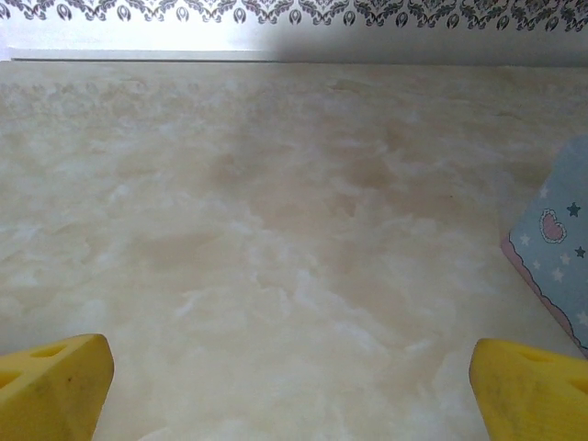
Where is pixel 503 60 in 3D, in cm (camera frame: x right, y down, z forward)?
(26.4, -20.1, 43.9)

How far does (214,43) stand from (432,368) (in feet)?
1.260

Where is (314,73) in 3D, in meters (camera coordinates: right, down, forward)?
(0.029, -0.163, 0.389)

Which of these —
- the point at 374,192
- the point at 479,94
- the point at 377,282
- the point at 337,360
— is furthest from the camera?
the point at 479,94

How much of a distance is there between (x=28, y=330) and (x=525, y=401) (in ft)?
0.666

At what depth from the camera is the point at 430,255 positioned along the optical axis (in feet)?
0.717

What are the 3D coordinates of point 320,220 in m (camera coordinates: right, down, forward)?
(0.021, -0.002, 0.236)

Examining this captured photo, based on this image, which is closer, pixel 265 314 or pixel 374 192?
pixel 265 314

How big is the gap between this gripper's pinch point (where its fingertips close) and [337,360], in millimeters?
86

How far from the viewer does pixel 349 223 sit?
23.4 cm

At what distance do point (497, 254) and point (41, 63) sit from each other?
461 millimetres

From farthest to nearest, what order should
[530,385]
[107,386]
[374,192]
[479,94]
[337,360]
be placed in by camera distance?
[479,94]
[374,192]
[337,360]
[107,386]
[530,385]

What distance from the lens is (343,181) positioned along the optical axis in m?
0.264

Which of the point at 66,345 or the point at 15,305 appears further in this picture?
the point at 15,305

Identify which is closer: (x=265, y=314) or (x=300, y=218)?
(x=265, y=314)

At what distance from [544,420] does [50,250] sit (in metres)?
0.235

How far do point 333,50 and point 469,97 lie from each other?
0.517ft

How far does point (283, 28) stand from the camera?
395 mm

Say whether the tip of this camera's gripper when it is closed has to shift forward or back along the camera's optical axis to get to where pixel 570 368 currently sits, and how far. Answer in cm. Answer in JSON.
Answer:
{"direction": "back", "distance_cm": 2.0}

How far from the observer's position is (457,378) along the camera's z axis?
0.548 feet

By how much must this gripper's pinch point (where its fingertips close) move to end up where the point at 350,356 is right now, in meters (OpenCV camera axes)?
(0.029, 0.029, 0.079)

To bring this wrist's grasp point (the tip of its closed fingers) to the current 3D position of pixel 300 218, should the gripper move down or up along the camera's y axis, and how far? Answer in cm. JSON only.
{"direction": "up", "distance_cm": 3.8}

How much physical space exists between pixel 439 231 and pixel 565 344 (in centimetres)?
8.8

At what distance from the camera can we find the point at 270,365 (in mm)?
168

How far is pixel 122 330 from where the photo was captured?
6.95 inches

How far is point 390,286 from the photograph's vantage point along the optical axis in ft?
0.662

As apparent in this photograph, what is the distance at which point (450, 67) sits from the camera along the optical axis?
41.6 cm
